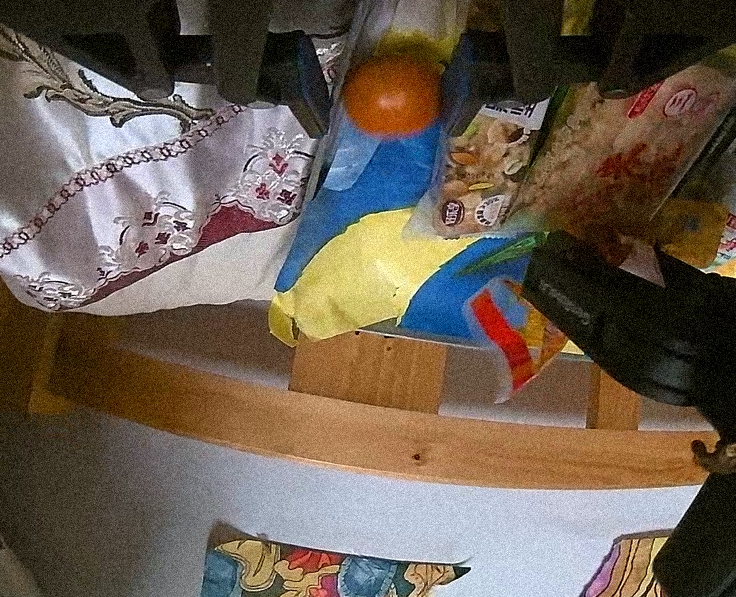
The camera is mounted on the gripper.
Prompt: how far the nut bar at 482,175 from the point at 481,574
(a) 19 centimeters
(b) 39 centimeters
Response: (b) 39 centimeters

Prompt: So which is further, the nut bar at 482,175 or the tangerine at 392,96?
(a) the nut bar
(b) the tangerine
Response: (a) the nut bar

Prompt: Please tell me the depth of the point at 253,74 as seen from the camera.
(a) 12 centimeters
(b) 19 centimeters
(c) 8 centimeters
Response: (c) 8 centimeters

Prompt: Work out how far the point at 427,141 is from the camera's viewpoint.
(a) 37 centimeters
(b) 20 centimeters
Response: (b) 20 centimeters

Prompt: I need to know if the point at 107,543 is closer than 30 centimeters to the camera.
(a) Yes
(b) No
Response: (b) No

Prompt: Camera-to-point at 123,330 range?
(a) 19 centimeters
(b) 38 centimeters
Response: (b) 38 centimeters

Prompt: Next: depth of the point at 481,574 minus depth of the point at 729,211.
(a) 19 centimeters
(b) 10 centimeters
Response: (a) 19 centimeters

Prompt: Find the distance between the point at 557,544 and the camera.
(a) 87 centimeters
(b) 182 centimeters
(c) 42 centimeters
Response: (c) 42 centimeters

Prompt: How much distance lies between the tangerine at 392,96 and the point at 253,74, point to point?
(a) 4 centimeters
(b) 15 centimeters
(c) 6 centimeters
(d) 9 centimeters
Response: (c) 6 centimeters

